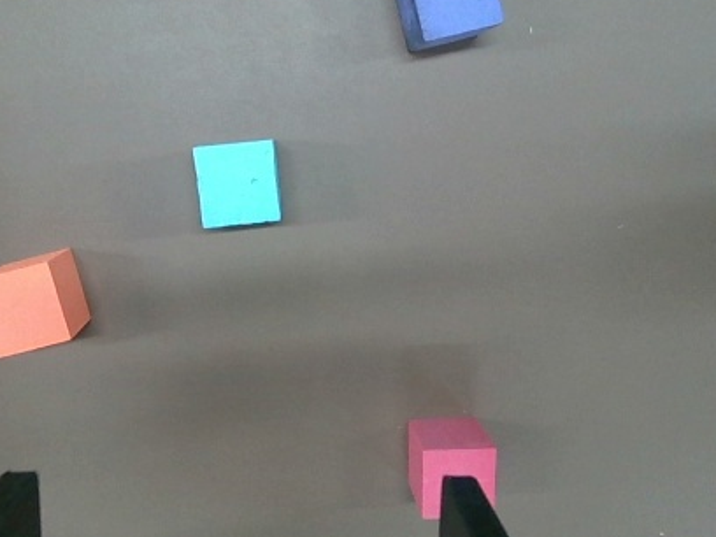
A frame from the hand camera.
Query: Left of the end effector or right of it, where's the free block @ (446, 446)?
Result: right
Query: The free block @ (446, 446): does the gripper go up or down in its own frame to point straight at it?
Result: down
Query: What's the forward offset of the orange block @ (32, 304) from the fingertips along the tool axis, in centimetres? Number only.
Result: 33.8
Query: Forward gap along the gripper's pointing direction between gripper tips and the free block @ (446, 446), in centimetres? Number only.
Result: 36.3
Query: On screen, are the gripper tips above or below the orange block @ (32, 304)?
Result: below
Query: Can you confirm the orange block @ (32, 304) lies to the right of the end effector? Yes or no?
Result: no
